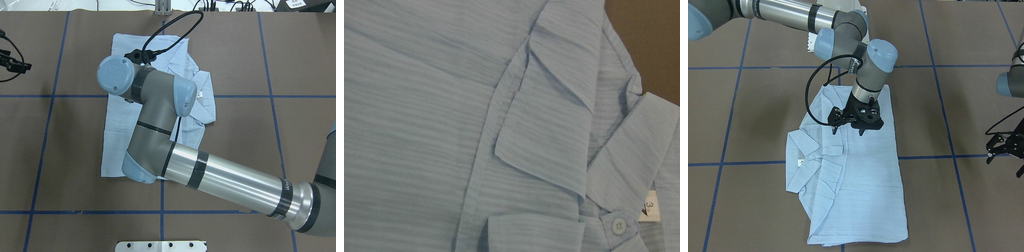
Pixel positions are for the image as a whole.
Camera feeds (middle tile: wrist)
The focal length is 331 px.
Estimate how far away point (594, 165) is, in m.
0.258
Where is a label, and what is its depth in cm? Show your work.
Position in the image: (651, 207)
Edges: (649, 190), (649, 222)
Size in pixels = 222 - 190 = 32 px
Actual size ≈ 2.6 cm
Distance from the camera = focal length · actual size / size in pixels = 331 · 2.6 / 32 = 26.9 cm
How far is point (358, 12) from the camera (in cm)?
22.6
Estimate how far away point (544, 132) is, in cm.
24.7
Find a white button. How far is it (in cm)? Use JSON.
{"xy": [617, 226], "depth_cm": 25.0}
